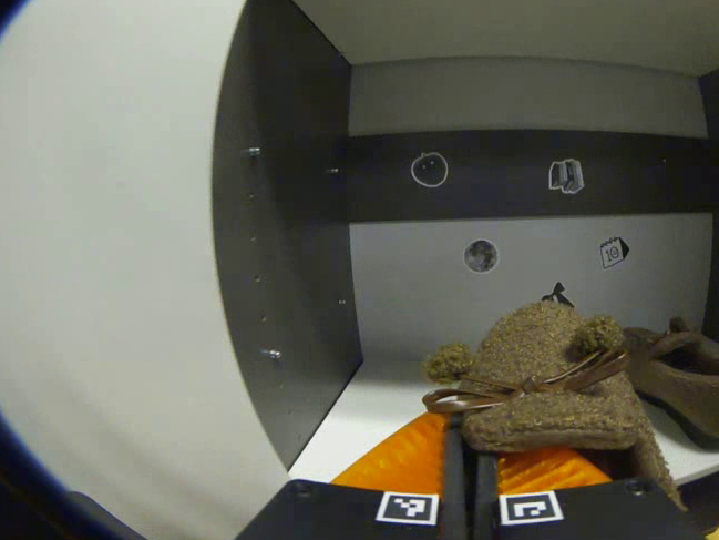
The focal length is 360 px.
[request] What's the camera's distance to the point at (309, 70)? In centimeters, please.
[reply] Maybe 28.4 cm.
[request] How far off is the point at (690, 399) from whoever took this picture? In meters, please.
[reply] The camera is 0.167 m from the point at (690, 399).
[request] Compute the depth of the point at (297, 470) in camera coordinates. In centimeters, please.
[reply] Maybe 25.2 cm.
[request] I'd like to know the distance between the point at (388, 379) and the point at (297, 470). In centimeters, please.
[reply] 19.3 cm
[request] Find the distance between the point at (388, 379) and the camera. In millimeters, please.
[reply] I'd say 417 mm.
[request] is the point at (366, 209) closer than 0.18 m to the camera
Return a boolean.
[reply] false
